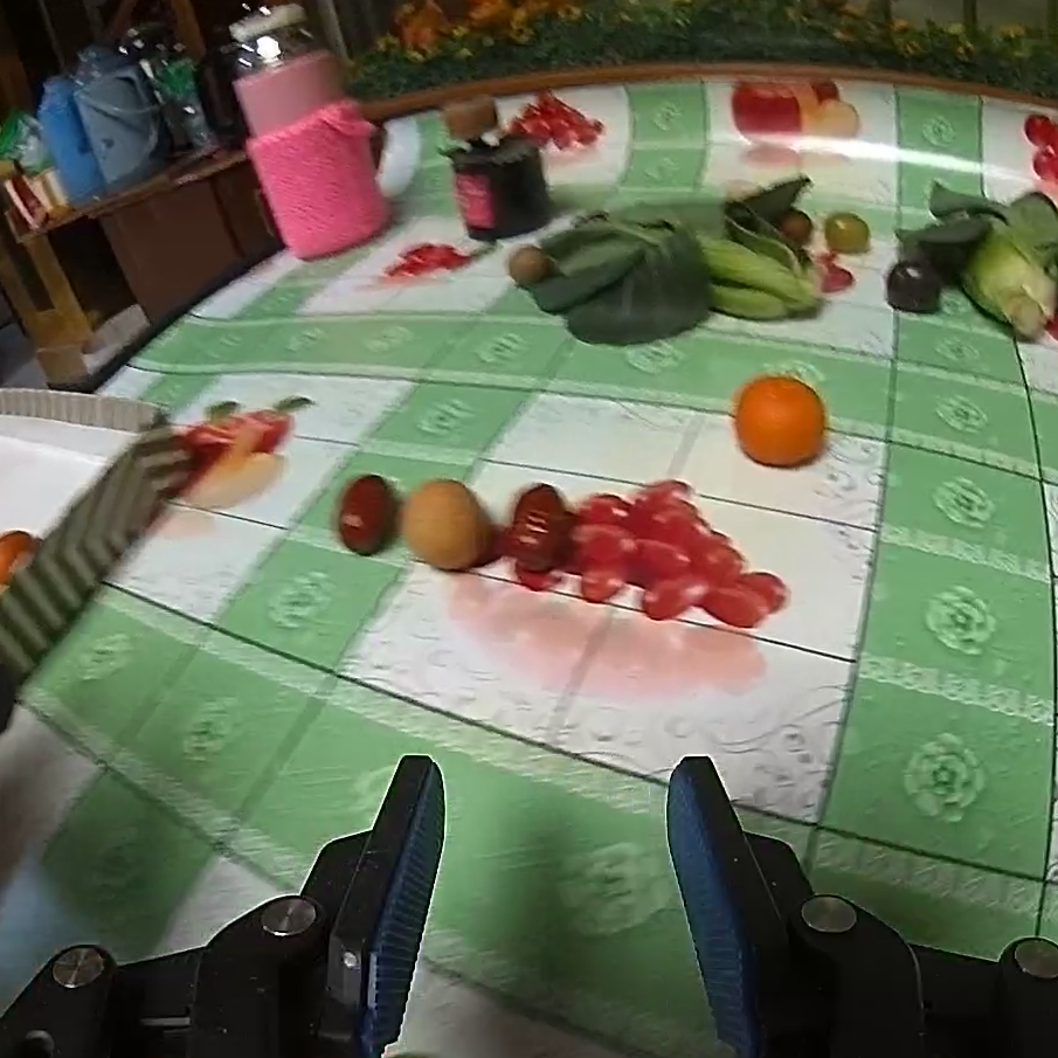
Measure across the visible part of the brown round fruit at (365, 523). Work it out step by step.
True size ≈ 2.7 cm
Opposite edges: (362, 555), (372, 473)
Size in the image = √((372 − 362)² + (555 − 473)²) = 83 px
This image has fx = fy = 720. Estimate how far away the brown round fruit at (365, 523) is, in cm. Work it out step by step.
Distance = focal length × true size / size in the image = 720 × 2.7 / 83 = 23.4 cm
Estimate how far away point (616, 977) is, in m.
0.134
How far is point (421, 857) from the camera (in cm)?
9.7
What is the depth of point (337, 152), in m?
0.397
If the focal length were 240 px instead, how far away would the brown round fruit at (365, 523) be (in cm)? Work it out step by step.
Distance = focal length × true size / size in the image = 240 × 2.7 / 83 = 7.8 cm
